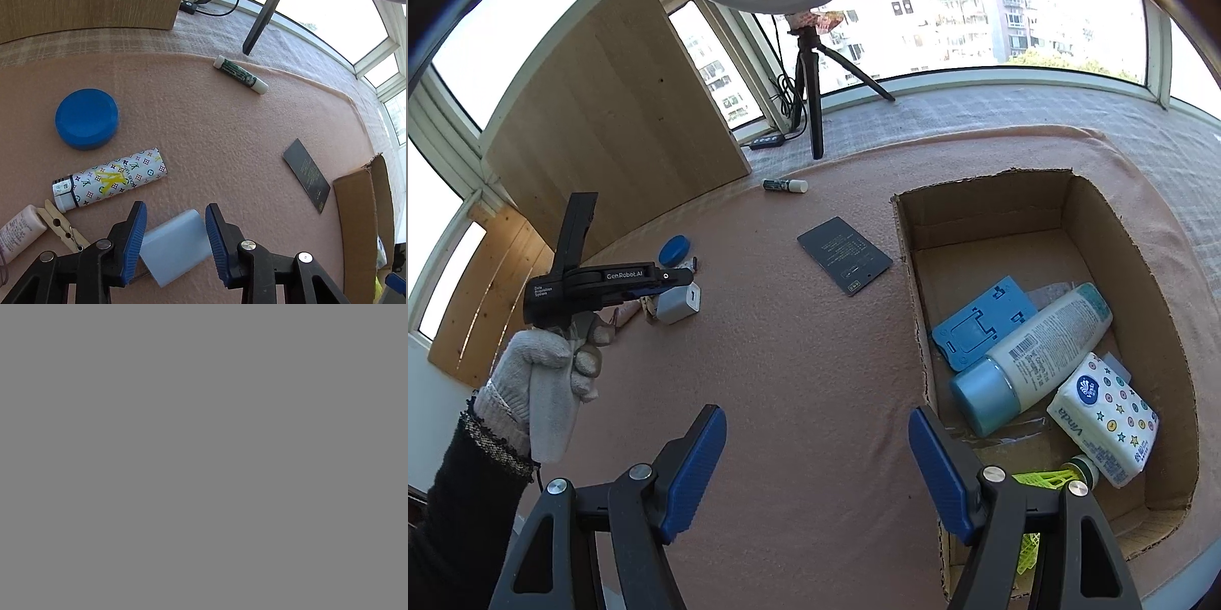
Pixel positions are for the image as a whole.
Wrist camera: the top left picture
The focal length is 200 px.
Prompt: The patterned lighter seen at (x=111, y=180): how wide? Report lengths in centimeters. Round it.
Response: 2 cm

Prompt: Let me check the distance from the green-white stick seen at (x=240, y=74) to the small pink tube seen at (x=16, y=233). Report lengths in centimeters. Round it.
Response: 25 cm

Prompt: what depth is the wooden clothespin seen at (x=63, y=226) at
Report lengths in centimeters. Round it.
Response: 10 cm

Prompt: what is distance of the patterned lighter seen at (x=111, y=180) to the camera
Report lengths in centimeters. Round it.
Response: 13 cm

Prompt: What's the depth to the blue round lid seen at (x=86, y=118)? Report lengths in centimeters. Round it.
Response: 13 cm

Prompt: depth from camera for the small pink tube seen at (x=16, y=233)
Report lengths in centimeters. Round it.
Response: 9 cm

